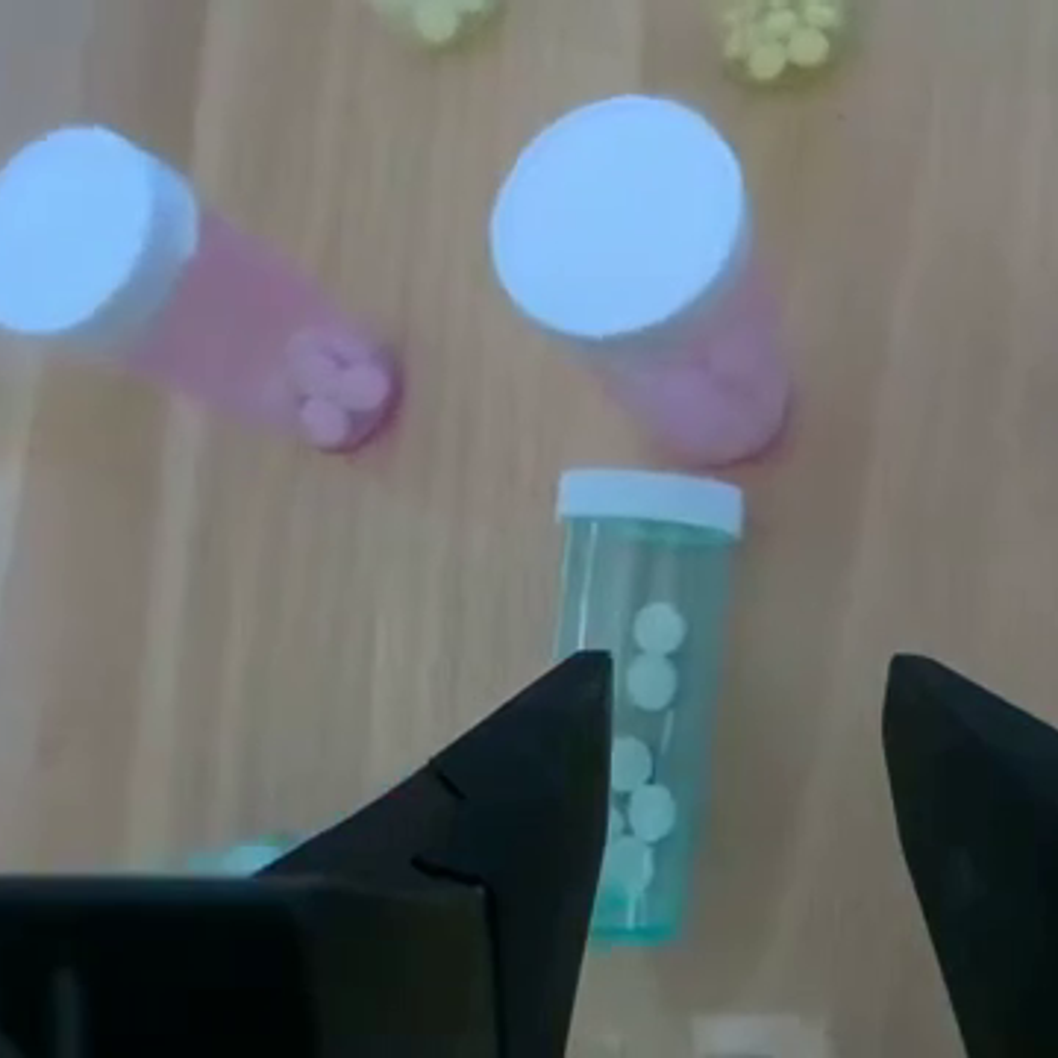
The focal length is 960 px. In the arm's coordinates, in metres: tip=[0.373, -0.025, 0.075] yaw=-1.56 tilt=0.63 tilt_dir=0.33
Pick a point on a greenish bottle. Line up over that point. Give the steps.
Greenish bottle: pixel (650, 733)
Where the gripper would land: (786, 720)
Error right in the picture ≈ -0.017 m
Error up in the picture ≈ -0.003 m
Picture right, in the arm's axes = (cos(yaw), sin(yaw)) = (cos(-1.56), sin(-1.56)) = (0.011, -1.000)
Picture up, in the arm's axes = (-sin(yaw), cos(yaw)) = (1.000, 0.011)
Move = error right * picture right + error up * picture up = -0.017 * (0.011, -1.000) + (-0.003) * (1.000, 0.011) = (-0.003, 0.017) m
New position = tip + move = (0.373, -0.025) + (-0.003, 0.017) = (0.370, -0.008) m
Distance to move = sqrt((-0.003)^2 + 0.017^2) = 0.017 m
Lined up already (within 0.02 m)? 0.017 < 0.02, so yes
